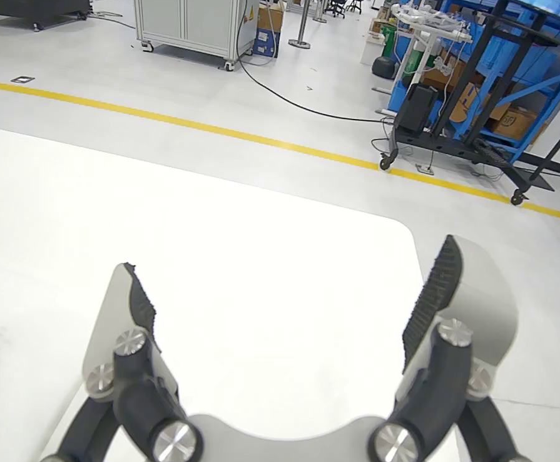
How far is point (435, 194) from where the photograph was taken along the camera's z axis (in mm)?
1942

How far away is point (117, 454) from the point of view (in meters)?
0.199

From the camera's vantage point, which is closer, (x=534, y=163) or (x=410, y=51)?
(x=534, y=163)

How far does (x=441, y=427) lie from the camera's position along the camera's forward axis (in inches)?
2.43

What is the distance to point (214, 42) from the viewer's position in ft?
9.371

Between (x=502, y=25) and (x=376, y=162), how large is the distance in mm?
1062

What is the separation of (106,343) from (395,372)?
0.282 meters

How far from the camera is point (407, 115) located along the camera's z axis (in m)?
2.074

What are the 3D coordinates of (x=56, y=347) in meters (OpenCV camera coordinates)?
(-0.192, 0.100, 0.244)

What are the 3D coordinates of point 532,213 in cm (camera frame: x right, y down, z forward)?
(171.6, -12.0, 198.6)

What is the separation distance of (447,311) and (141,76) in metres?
2.963

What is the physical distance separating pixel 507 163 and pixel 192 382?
100.25 inches

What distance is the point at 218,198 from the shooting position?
42.3 cm

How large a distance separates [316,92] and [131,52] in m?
1.798

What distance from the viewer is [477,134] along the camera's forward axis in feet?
7.911

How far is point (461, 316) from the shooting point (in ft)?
0.259

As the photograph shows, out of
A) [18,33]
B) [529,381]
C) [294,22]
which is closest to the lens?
[529,381]

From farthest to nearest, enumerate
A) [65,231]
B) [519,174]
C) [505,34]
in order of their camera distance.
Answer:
[519,174], [505,34], [65,231]

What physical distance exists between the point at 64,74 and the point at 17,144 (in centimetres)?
245.1

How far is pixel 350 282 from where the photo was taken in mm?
358

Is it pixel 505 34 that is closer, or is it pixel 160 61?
pixel 505 34

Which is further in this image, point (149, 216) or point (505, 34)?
point (505, 34)

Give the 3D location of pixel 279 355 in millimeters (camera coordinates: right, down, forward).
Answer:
(1, 117, 279)
